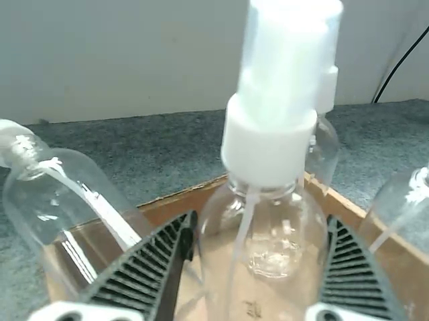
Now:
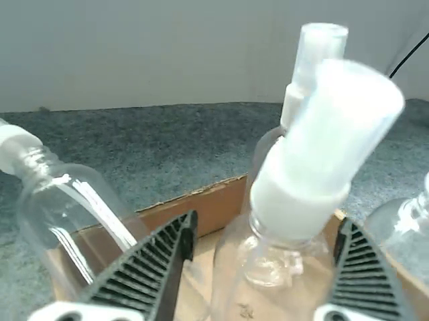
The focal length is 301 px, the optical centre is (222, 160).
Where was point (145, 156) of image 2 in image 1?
[146, 161]
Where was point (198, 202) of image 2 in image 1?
[200, 197]
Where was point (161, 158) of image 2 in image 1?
[162, 163]
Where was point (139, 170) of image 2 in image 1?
[139, 175]
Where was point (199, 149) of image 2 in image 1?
[200, 152]
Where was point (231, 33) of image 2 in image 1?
[228, 39]
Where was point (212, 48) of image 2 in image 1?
[210, 54]
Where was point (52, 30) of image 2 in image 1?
[51, 41]
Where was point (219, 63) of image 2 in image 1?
[217, 69]
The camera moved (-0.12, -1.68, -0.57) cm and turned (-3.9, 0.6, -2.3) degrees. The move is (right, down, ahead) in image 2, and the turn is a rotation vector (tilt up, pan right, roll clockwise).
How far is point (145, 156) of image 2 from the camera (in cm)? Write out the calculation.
In image 1: (146, 161)
Lens distortion: small
Without the rotation = (146, 161) rotated by (3.9, -0.6, 2.3) degrees = (143, 137)
Parallax in y = 137 - 156 = -19 px
Pixels from centre = 137 - 160 = -23 px
Depth = (focal length × move down - pixels from centre × move ahead) / parallax = (301 × (-1.68) - (-23) × (-0.57)) / (-19) = (-505.68 - 13.11) / (-19) = -518.79 / (-19) = 27.3 cm
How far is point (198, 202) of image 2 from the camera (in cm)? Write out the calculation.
In image 1: (200, 197)
Lens distortion: small
Without the rotation = (200, 197) rotated by (3.9, -0.6, 2.3) degrees = (196, 175)
Parallax in y = 175 - 202 = -27 px
Pixels from centre = 175 - 160 = 15 px
Depth = (focal length × move down - pixels from centre × move ahead) / parallax = (301 × (-1.68) - 15 × (-0.57)) / (-27) = (-505.68 - (-8.55)) / (-27) = -497.13 / (-27) = 18.4 cm
